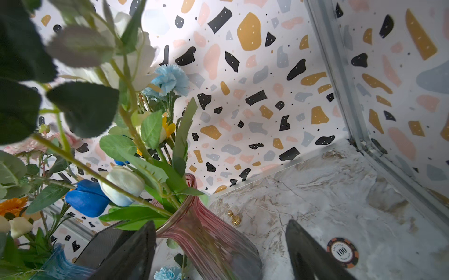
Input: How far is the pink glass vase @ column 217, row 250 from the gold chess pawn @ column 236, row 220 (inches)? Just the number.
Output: 7.0
